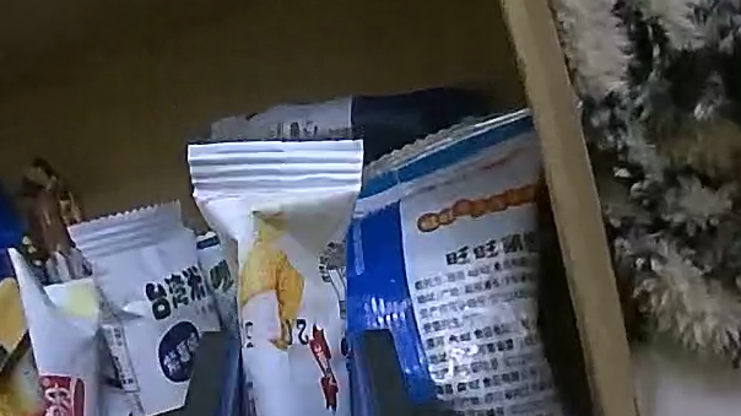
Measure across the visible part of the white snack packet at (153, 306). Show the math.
Physical size ~ 2.6 cm
Endpoints: (104, 323), (208, 289)
Size in the image = sqrt((208 - 104)**2 + (323 - 289)**2) = 109 px
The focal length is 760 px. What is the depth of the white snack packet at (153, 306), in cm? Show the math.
Depth = focal length * physical size / size in the image = 760 * 2.6 / 109 = 18.1 cm
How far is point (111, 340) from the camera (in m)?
0.170
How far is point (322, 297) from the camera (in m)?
0.123
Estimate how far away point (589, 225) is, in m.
0.122
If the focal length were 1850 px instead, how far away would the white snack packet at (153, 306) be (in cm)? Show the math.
Depth = focal length * physical size / size in the image = 1850 * 2.6 / 109 = 44.1 cm
